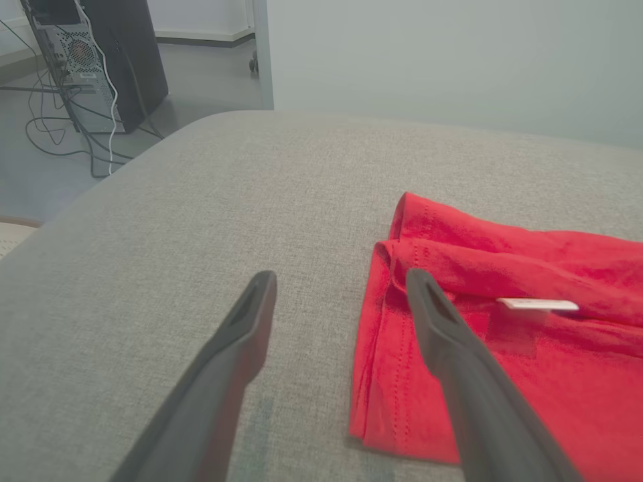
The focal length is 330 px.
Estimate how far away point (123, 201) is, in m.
0.262
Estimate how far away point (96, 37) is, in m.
0.937
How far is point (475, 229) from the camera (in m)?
0.191
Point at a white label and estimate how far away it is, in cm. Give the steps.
Location: (518, 303)
Endpoints: (503, 303), (577, 305)
Span in the image = √((577 − 503)² + (305 − 303)²) = 74 px
True span ≈ 3.8 cm
Depth = focal length × true span ÷ span in the image = 330 × 3.8 ÷ 74 = 16.9 cm
